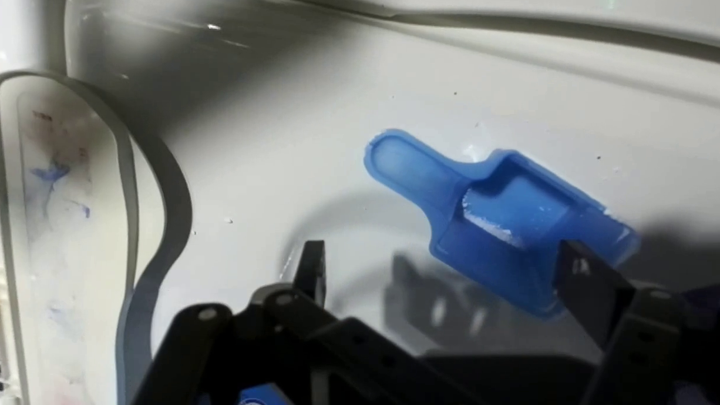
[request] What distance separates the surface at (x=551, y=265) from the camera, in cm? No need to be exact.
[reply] The surface at (x=551, y=265) sits about 23cm away.
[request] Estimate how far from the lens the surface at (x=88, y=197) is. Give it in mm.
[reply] I'd estimate 255mm.
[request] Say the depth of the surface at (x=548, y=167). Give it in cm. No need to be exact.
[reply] Roughly 23cm from the viewpoint.
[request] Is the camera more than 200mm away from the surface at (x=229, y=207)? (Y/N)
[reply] Y.
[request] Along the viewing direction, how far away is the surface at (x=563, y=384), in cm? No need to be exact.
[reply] Roughly 9cm from the viewpoint.
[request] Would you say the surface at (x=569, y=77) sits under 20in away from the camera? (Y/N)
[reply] Y.
